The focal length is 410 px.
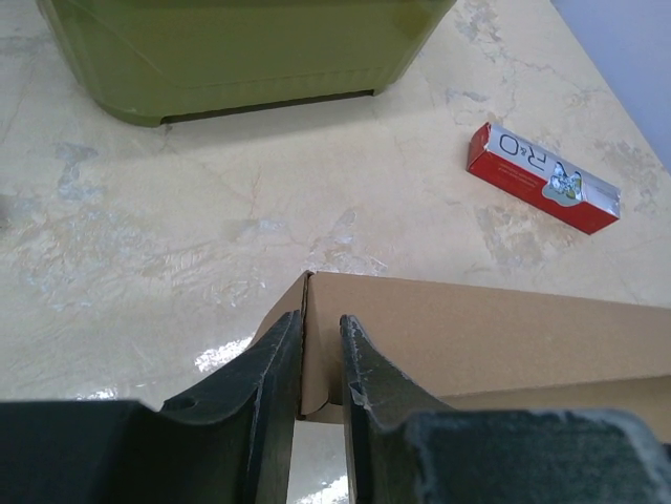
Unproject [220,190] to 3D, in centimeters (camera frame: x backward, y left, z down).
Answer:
(-37.2, 11.1, -5.9)

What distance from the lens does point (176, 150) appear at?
0.373 meters

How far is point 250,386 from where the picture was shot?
82mm

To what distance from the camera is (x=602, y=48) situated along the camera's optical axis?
0.684 m

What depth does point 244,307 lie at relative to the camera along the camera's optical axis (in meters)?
0.341

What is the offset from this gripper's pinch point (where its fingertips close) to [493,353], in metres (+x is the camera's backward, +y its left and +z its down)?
(-0.020, -0.071, 0.016)

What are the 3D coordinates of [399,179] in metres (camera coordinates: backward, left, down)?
(-0.443, -0.063, -0.083)

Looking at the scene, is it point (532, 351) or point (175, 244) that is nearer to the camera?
point (532, 351)

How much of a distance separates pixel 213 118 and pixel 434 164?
243 mm

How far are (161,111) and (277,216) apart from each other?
13.3cm

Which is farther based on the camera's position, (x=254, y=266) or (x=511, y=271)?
(x=511, y=271)

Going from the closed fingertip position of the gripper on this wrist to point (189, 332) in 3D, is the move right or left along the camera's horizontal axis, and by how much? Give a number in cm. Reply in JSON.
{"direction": "left", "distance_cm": 11.2}

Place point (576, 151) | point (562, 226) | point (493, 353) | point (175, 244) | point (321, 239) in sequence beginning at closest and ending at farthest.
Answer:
point (493, 353) < point (175, 244) < point (321, 239) < point (562, 226) < point (576, 151)

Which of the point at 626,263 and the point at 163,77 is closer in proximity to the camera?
the point at 163,77

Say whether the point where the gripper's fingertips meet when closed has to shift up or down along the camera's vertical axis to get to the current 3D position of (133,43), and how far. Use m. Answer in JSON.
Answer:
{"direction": "up", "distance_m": 0.167}

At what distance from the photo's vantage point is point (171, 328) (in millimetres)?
318

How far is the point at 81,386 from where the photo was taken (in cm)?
28.5

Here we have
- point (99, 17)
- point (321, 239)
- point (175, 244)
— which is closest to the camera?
point (99, 17)

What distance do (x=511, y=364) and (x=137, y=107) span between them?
0.339 metres

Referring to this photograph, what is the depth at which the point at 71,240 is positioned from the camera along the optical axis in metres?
0.317

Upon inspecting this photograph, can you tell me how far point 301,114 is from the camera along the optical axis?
43.2cm

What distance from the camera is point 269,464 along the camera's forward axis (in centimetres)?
7.6

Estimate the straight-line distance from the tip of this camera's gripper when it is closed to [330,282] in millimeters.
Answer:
30

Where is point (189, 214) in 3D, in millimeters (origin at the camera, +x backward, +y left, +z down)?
(-355, 133, -35)

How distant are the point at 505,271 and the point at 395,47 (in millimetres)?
257

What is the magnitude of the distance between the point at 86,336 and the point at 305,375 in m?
0.230

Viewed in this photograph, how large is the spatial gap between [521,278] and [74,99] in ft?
1.552
